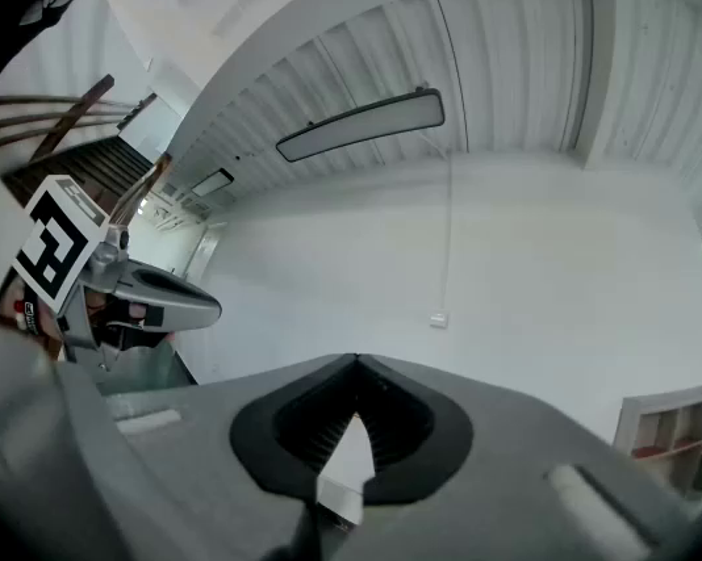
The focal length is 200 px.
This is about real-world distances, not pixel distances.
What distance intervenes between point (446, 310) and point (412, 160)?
3.913ft

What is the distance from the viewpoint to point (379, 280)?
1.182 meters

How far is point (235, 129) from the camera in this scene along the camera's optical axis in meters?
1.444

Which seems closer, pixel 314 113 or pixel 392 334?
pixel 392 334

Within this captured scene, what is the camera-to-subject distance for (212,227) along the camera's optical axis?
113.51 inches

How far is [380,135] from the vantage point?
94.2 centimetres

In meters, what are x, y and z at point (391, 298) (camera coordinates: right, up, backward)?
(0.225, -0.106, -1.108)

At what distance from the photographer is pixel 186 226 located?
360.3cm

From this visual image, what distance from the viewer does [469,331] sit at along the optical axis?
0.856 metres

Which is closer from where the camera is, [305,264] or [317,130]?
[317,130]

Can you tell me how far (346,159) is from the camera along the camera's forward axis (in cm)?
157.8

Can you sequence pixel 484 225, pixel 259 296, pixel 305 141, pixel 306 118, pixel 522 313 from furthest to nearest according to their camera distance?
1. pixel 259 296
2. pixel 306 118
3. pixel 305 141
4. pixel 484 225
5. pixel 522 313

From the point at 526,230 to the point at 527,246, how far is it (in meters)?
0.098

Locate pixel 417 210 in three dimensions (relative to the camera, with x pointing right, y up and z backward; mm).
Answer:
(436, 453, -1203)

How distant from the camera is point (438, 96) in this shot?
0.634 m

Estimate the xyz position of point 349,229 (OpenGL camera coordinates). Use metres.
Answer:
(-0.016, 0.379, -1.432)

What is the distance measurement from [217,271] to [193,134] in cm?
160.0

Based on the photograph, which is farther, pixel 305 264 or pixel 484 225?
pixel 305 264

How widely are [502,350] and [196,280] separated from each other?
11.238ft

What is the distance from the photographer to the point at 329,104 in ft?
3.619

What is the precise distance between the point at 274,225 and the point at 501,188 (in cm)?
199.8

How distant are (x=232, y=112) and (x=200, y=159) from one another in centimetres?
114.3

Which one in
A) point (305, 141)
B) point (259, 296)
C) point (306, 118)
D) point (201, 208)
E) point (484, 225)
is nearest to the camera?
point (484, 225)
